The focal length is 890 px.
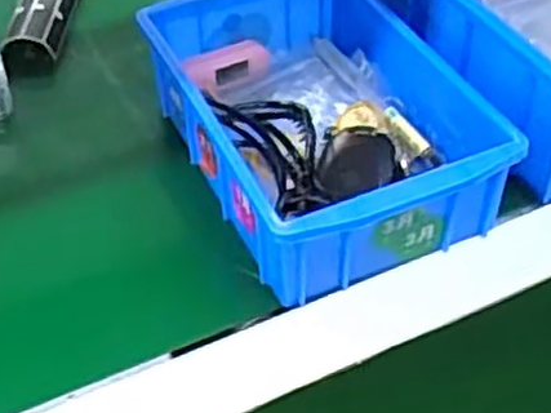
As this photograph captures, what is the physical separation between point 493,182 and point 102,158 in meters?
0.226

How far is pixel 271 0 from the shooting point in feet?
1.763

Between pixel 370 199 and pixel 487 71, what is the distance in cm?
13.1

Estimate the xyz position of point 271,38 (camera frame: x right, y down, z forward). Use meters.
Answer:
(-0.002, -0.105, 0.551)

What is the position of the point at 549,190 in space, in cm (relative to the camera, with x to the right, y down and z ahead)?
(14.4, -0.9, 47.3)

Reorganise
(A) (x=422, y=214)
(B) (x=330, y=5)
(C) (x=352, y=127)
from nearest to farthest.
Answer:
(A) (x=422, y=214) < (C) (x=352, y=127) < (B) (x=330, y=5)

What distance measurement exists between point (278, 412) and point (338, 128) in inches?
6.96

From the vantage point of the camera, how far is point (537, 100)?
1.457 feet

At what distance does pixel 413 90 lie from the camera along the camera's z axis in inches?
19.91

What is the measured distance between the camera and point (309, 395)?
400 mm

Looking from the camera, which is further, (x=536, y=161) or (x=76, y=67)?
(x=76, y=67)

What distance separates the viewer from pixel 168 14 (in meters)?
0.507

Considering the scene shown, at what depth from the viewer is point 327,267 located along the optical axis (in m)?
0.421

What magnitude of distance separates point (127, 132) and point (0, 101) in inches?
3.26

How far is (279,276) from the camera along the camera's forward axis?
1.372 feet

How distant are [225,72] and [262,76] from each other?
0.023 meters

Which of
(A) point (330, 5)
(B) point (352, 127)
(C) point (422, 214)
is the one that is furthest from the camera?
(A) point (330, 5)

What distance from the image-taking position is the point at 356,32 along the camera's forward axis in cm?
53.3

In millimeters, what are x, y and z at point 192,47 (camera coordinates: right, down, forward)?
(-49, -95, 529)

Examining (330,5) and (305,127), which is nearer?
(305,127)

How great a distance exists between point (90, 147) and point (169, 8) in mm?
94

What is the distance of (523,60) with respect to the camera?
0.439 metres

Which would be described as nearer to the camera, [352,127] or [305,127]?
[305,127]
